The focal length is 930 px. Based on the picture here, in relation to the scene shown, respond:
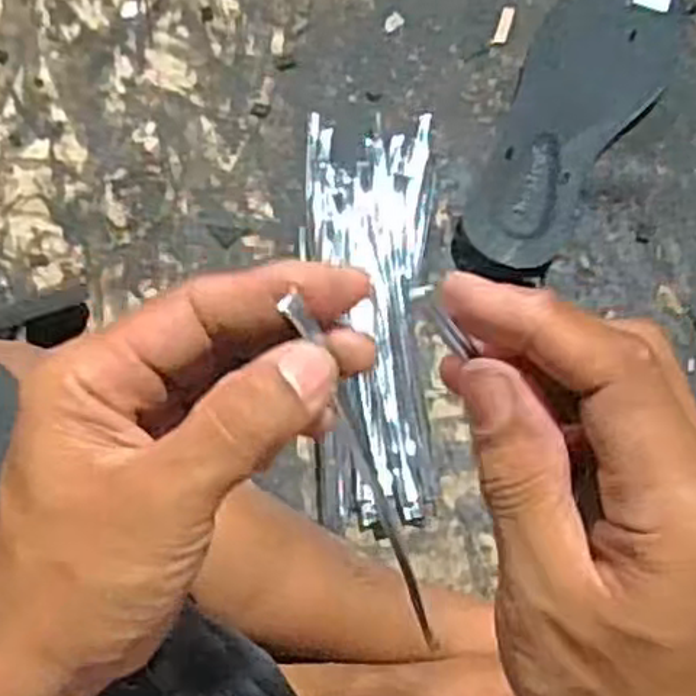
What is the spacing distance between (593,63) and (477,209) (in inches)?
5.26

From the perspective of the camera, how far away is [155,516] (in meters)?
0.24

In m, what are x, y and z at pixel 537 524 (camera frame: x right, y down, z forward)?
(0.049, 0.046, 0.236)

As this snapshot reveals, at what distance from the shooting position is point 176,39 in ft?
2.35

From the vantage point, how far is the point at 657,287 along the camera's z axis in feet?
2.16

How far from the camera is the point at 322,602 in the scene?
1.611 ft

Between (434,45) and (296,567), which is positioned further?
(434,45)

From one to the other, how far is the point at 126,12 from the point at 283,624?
471 mm

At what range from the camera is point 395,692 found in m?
0.50

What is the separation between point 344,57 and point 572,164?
180 mm

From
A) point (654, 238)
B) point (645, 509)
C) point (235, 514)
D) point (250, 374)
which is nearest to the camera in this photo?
point (645, 509)

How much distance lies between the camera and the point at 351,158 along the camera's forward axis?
0.68 metres

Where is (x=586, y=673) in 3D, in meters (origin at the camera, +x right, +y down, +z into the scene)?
(0.062, 0.085, 0.233)

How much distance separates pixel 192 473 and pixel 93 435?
0.111ft

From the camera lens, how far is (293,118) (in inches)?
27.31

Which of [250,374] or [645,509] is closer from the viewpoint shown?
[645,509]

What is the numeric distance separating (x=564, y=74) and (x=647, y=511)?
519mm

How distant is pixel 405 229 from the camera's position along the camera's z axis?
659 millimetres

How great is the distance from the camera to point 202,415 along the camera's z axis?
239 millimetres

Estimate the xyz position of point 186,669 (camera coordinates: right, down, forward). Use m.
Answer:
(-0.075, 0.148, 0.413)

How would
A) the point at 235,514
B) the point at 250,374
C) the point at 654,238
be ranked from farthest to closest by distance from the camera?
1. the point at 654,238
2. the point at 235,514
3. the point at 250,374

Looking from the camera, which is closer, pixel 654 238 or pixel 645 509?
pixel 645 509

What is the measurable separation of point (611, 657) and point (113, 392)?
150 millimetres
